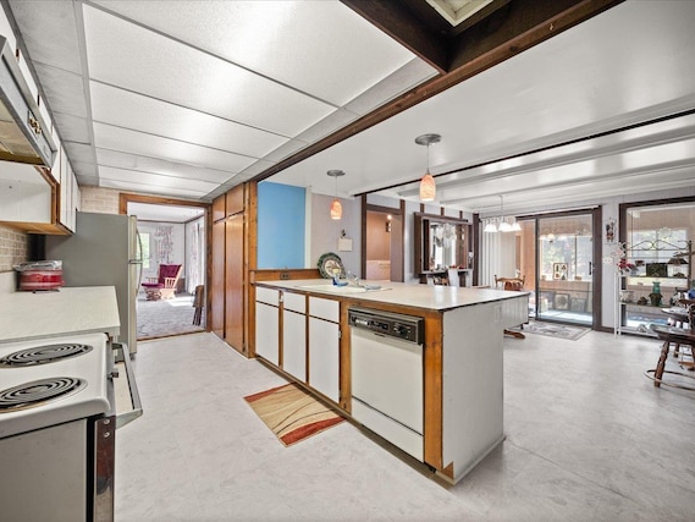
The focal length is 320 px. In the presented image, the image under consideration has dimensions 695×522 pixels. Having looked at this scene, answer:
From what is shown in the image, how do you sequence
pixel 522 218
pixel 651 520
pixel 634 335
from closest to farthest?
pixel 651 520 < pixel 634 335 < pixel 522 218

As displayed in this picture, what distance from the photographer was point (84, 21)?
1.35 m

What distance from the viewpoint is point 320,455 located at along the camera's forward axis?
6.55 feet

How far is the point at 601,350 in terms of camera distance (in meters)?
4.24

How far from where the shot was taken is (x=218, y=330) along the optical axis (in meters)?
4.99

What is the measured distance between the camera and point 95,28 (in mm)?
1393

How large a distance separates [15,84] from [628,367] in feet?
17.0

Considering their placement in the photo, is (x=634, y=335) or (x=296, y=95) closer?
(x=296, y=95)

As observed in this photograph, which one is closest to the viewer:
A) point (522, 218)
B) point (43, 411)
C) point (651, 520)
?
point (43, 411)

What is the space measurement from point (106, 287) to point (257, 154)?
1990mm

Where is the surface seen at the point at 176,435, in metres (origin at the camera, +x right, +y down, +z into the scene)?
(-1.19, 1.21, 2.20)

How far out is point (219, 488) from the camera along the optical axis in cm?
171

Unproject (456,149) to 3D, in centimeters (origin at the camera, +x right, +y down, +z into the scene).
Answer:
(103, -106, 303)

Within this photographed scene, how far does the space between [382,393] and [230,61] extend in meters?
2.12

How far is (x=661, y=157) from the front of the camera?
3274 millimetres

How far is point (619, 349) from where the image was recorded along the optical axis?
4302 millimetres

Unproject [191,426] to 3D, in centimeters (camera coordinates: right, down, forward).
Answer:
(-114, 121, 232)

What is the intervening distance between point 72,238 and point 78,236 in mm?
60

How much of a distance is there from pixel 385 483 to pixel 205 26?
2.43 metres

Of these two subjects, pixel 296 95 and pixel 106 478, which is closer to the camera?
pixel 106 478

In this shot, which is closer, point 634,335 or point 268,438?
point 268,438

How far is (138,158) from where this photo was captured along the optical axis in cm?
311

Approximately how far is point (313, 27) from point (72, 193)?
322 centimetres
